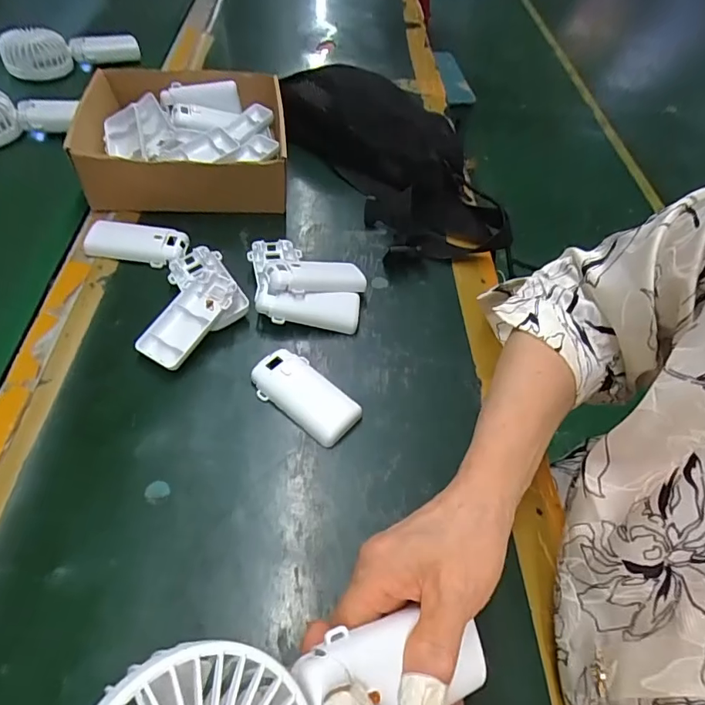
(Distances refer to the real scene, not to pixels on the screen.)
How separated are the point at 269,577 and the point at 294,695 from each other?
0.446 feet

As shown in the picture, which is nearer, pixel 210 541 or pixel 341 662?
pixel 341 662

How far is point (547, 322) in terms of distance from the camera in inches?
12.77

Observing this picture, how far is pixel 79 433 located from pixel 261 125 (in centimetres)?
40.9

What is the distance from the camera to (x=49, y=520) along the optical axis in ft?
1.05

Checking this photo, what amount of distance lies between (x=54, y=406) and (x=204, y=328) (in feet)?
0.42

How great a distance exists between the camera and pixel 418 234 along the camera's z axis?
0.52 meters

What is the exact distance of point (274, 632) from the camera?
29.2cm

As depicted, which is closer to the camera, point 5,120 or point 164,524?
point 164,524

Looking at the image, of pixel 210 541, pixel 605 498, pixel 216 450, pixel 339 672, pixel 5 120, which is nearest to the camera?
pixel 339 672

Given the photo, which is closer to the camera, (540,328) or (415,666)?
(415,666)

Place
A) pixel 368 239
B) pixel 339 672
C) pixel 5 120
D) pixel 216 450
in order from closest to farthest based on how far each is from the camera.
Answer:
pixel 339 672
pixel 216 450
pixel 368 239
pixel 5 120

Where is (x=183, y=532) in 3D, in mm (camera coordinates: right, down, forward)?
(-114, 122, 322)

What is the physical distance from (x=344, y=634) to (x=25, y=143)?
0.72m

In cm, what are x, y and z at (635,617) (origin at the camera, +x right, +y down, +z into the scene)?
(14.2, 13.3, 23.9)

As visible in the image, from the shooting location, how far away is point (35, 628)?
0.927 ft

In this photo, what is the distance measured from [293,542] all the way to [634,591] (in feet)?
0.66

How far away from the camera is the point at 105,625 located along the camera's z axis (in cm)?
28.8

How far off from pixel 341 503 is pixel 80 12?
4.116ft

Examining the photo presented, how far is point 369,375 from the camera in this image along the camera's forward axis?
41.5 centimetres

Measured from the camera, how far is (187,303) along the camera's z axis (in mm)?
423

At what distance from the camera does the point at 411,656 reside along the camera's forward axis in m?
0.20

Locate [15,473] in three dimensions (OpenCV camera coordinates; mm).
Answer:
(-239, 86, 337)
